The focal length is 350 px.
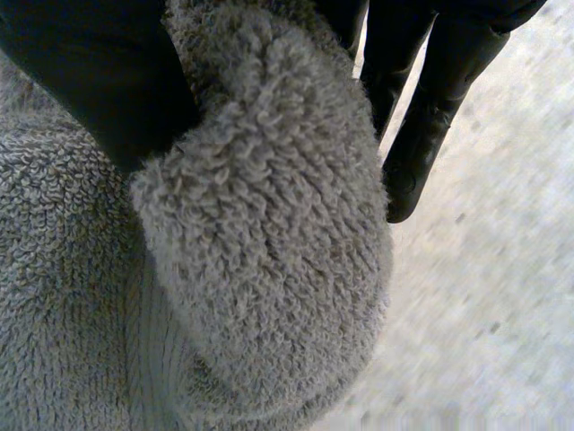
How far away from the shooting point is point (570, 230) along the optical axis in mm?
435

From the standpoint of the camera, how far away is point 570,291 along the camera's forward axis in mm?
411

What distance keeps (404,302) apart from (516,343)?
0.422 feet

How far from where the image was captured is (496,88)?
1.671 ft

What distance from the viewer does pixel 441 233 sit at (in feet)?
1.451

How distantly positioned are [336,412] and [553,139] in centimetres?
45.5

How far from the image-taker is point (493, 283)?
1.374 ft

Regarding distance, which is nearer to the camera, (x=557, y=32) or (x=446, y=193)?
(x=446, y=193)

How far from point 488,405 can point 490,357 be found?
4.9 centimetres

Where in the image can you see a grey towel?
[259,250]

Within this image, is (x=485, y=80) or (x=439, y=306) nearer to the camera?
(x=439, y=306)

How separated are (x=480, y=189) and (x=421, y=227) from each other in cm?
9.7

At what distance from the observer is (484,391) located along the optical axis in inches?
15.04

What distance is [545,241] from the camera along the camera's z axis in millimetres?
432

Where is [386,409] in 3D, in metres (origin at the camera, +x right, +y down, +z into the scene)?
(0.111, 0.214, 0.381)

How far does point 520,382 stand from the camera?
1.256 ft

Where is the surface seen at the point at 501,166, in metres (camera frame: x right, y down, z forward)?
(0.291, -0.062, 0.468)

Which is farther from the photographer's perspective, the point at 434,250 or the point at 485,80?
the point at 485,80
